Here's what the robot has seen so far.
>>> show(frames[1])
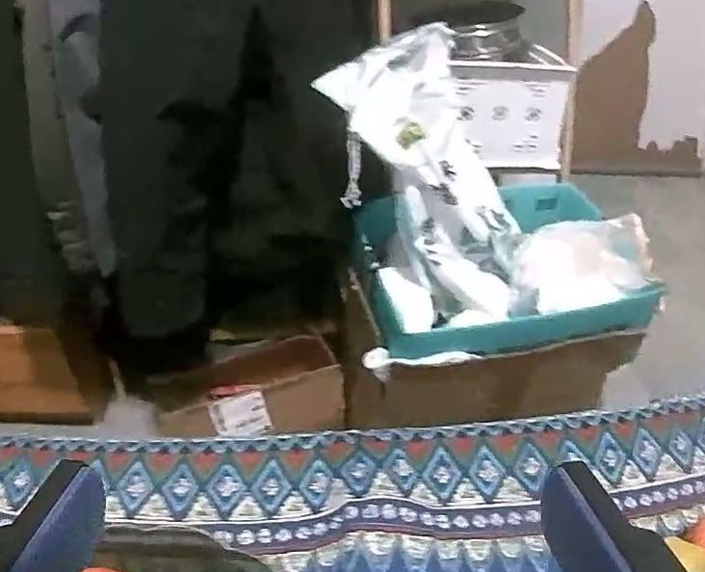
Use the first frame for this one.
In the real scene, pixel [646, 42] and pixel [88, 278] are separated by 1.704 metres, point to point.
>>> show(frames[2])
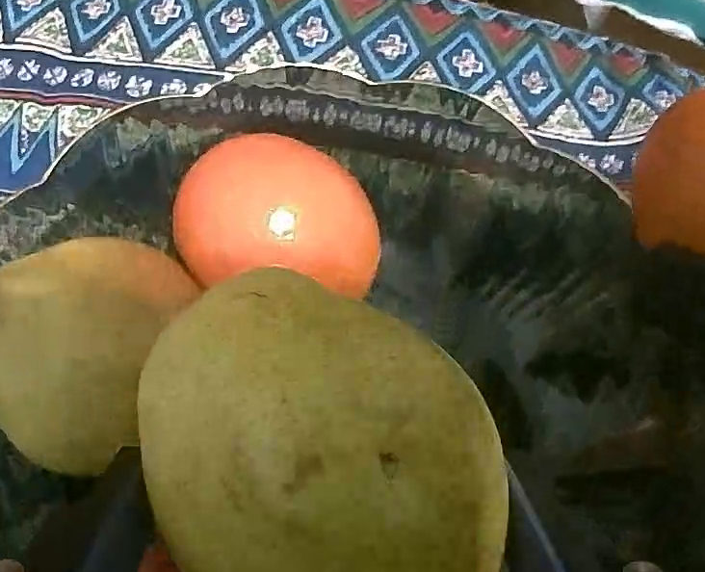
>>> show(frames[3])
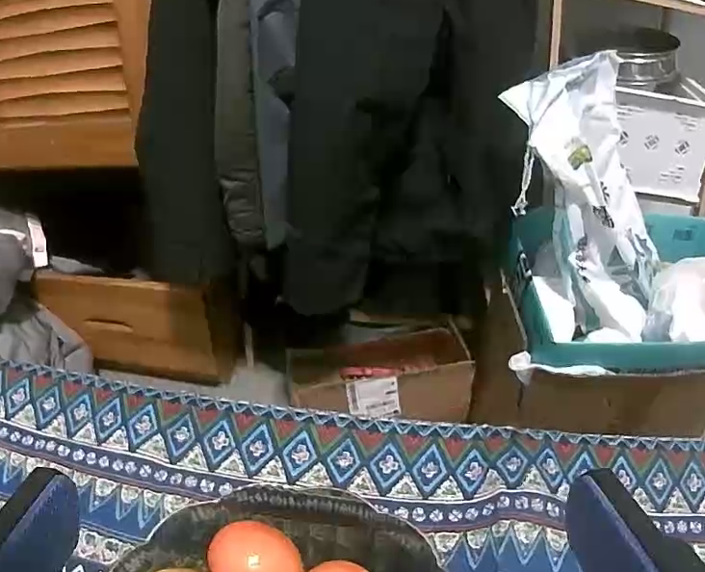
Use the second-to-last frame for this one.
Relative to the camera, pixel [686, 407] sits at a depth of 0.163 metres.
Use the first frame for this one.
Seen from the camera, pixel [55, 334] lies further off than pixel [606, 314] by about 0.160 metres.
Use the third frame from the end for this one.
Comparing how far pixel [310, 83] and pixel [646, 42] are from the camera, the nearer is pixel [310, 83].
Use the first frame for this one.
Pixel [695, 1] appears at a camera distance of 1.481 metres.
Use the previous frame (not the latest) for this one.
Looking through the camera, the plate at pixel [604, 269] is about 0.188 metres away.
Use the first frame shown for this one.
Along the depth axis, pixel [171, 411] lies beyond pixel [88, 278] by 0.161 metres.
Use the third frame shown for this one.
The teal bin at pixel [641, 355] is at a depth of 0.618 metres.
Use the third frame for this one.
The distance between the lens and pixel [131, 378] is 1.029 metres.
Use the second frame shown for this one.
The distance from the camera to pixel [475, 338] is 0.212 metres.
